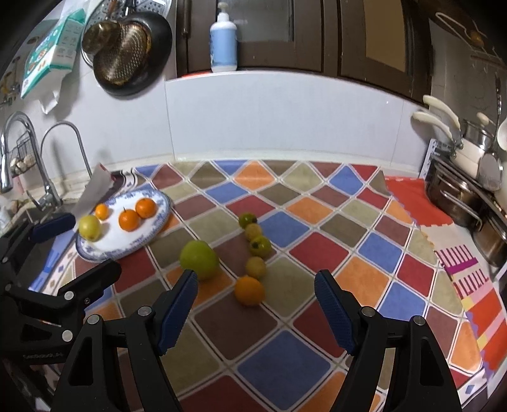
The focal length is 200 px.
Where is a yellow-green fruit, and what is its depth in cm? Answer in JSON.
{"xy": [198, 256], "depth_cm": 21.1}
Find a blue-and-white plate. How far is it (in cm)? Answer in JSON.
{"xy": [117, 243], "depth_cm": 26.8}
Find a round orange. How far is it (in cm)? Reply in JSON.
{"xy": [145, 206], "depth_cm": 31.1}
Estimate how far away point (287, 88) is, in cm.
34.5
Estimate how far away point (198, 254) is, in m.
0.21
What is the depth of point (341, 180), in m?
0.42
